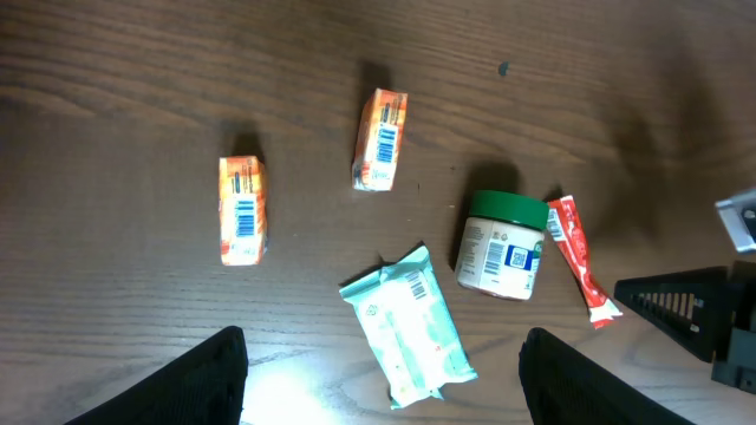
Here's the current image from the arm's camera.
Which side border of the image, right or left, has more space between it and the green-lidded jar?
left

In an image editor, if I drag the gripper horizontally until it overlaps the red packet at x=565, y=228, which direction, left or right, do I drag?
right

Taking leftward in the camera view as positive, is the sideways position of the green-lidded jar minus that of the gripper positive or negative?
negative

